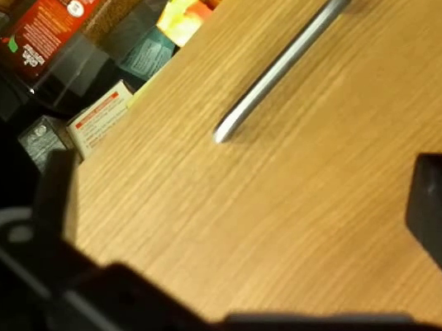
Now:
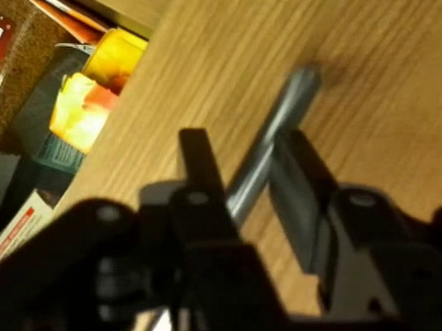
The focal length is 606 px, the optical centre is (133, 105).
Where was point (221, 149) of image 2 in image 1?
[279, 40]
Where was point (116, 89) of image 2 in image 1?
[210, 5]
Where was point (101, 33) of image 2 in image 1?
out of view
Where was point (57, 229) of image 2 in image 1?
on the gripper
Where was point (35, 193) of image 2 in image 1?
[120, 82]
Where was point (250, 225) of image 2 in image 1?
[289, 84]
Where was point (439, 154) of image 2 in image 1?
[409, 62]
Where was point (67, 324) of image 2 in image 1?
on the gripper
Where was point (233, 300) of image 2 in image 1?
on the gripper
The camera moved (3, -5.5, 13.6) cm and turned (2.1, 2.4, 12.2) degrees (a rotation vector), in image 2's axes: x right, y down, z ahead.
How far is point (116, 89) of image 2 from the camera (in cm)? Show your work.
Same point in image 1: (210, 5)
Lens distortion: small
Corrected for the turn = (210, 5) rotated by (-2.1, -2.4, -12.2) degrees = (164, 17)
Shift in y = 17 - 89 = -72 px
Pixels from centre = 17 - 105 = -88 px
Depth = (focal length * move down - pixels from centre * move ahead) / shift = (606 * (-5.5) - (-88) * 13.6) / (-72) = (-3333 - (-1196.8)) / (-72) = -2136.2 / (-72) = 29.7 cm
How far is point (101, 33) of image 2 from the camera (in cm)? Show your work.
Same point in image 1: out of view, so can't triangulate
Estimated depth: about 32.2 cm
